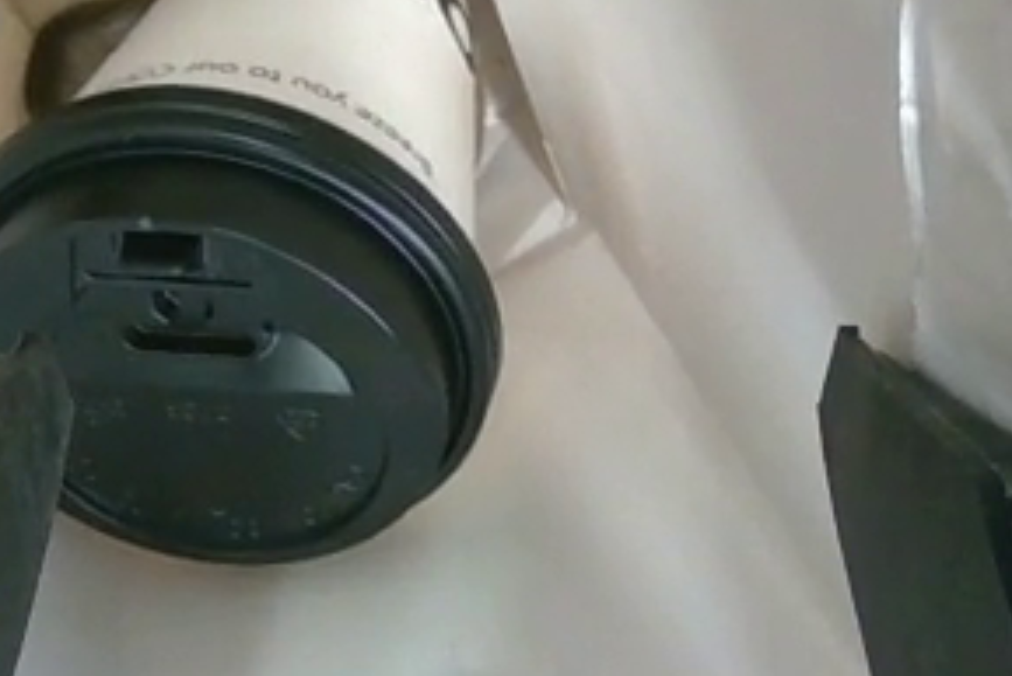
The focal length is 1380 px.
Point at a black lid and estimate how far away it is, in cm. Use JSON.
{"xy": [264, 313], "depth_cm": 19.7}
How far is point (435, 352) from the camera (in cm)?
20.7
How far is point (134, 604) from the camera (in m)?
0.236
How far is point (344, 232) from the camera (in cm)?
19.8
